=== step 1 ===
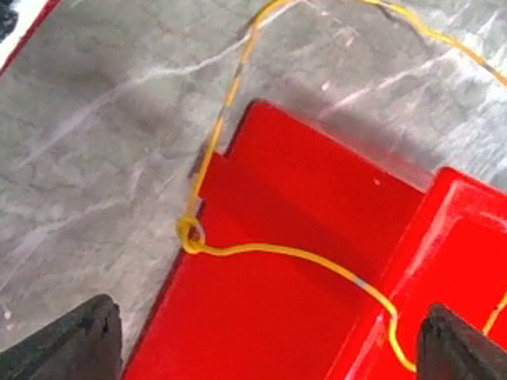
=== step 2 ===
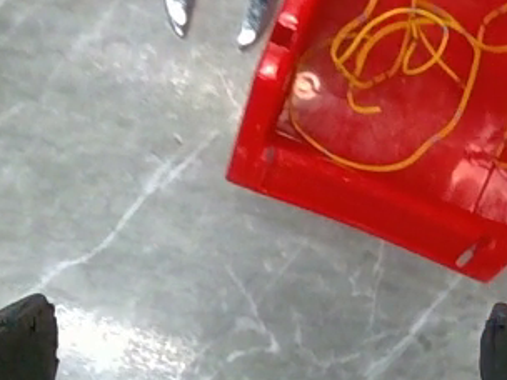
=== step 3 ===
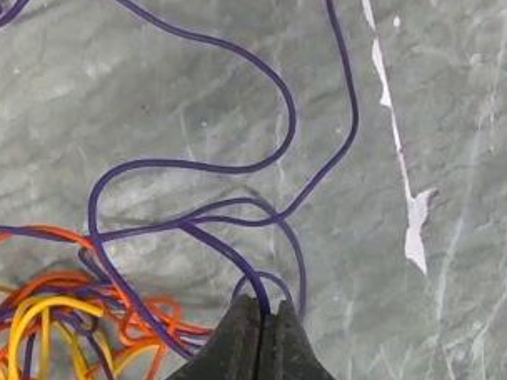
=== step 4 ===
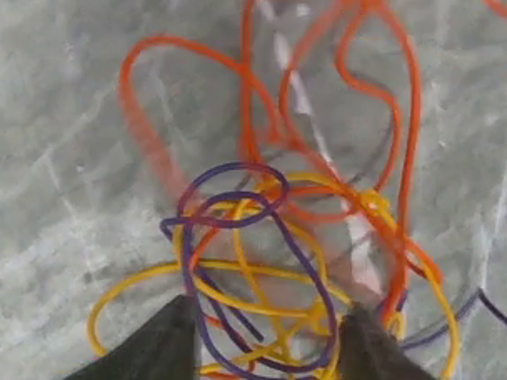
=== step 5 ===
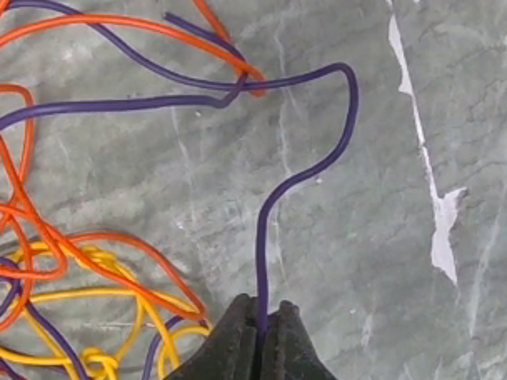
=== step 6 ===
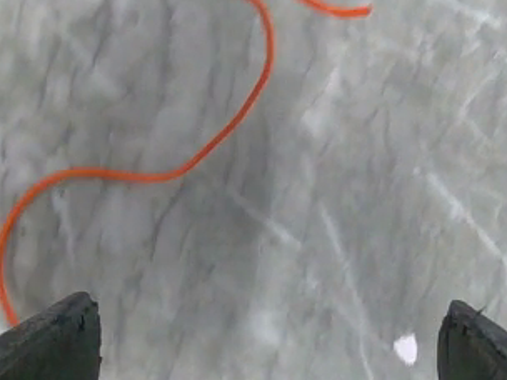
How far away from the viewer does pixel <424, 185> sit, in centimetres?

23.9 centimetres.

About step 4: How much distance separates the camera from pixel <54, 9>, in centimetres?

Pixel <54, 9> sits about 17.2 centimetres away.

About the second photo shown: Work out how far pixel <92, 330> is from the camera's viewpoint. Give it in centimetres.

Depth: 33.3 centimetres.

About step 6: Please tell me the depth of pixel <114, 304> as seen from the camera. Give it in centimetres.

Looks like 21.3 centimetres.

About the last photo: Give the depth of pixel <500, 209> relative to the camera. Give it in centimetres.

24.6 centimetres from the camera.

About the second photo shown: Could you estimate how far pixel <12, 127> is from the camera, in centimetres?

It's roughly 32.9 centimetres from the lens.

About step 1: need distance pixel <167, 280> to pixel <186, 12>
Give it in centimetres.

Approximately 8.6 centimetres.

